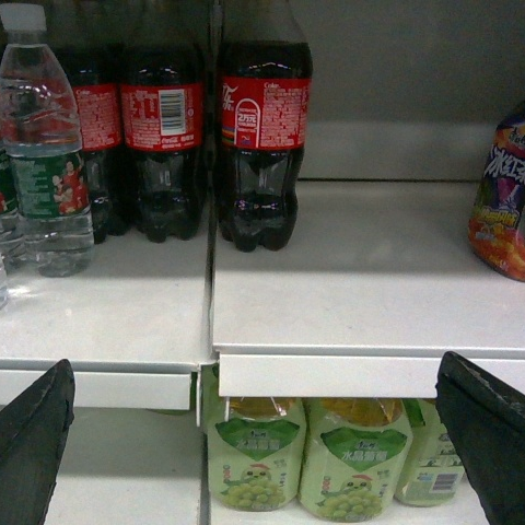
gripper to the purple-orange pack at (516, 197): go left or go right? Right.
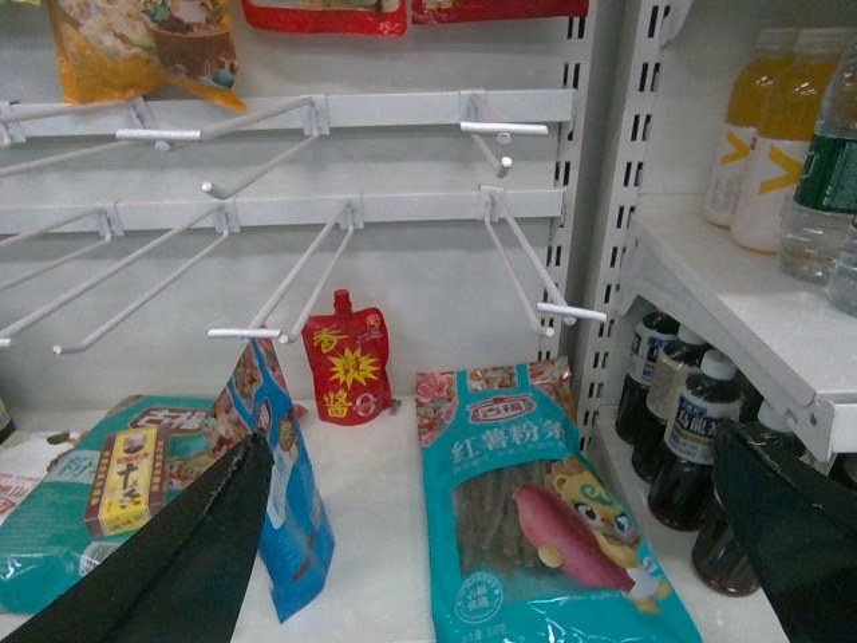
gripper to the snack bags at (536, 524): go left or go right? Right.
